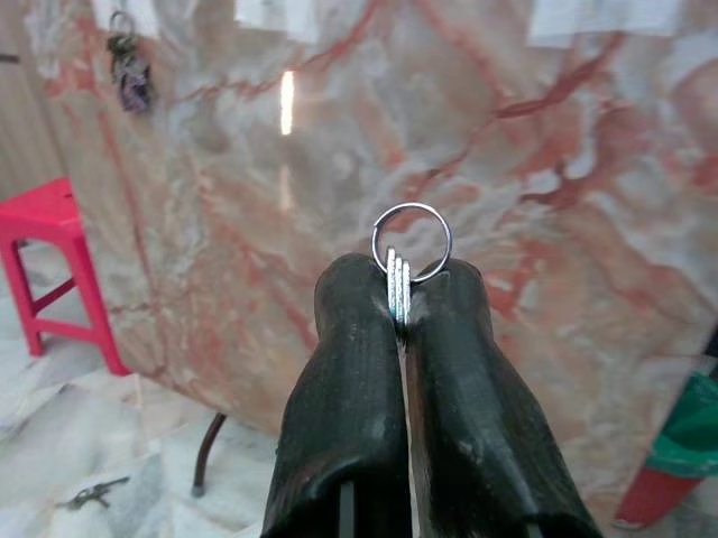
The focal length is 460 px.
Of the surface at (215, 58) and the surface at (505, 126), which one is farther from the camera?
The surface at (215, 58)
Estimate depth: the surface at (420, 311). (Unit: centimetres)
Around 8.5 cm
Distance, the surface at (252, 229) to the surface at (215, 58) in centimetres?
Around 20.1 cm
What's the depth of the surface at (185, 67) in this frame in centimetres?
Around 51.7 cm
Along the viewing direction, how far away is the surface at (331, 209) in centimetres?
Around 52.0 cm
